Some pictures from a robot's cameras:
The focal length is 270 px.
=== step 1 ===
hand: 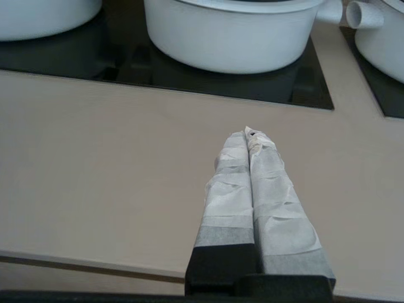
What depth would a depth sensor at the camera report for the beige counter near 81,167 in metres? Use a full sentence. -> The beige counter near 81,167 is at a depth of 0.322 m.
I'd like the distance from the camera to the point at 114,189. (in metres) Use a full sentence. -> From the viewpoint of this photo, the point at 114,189 is 0.304 m away.
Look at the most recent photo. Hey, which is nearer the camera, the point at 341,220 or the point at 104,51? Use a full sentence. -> For the point at 341,220 versus the point at 104,51, closer to the camera is the point at 341,220.
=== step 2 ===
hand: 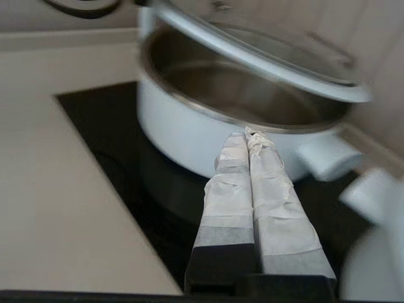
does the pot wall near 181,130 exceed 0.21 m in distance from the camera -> Yep.
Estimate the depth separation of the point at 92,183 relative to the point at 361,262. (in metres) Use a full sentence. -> Relative to the point at 361,262, the point at 92,183 is further back by 0.077 m.
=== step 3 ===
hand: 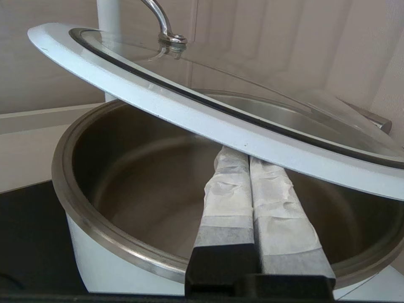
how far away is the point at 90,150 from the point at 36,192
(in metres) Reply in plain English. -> Straight-line distance, the point at 36,192 to the point at 90,150: 0.121 m.
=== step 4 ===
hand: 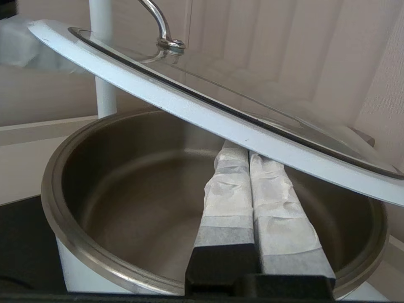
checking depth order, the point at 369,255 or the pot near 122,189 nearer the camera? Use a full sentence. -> In the depth comparison of the point at 369,255 and the pot near 122,189, the closer one is the point at 369,255.
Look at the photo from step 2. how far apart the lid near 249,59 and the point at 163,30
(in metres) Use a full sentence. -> The lid near 249,59 and the point at 163,30 are 0.231 m apart.
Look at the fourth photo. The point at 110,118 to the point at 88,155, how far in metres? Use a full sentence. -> Measured point to point, the point at 110,118 and the point at 88,155 are 0.061 m apart.
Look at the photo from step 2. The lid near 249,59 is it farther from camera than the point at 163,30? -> Nope.
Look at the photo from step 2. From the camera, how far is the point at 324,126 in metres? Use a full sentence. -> Relative to the camera, the point at 324,126 sits at a depth of 0.324 m.
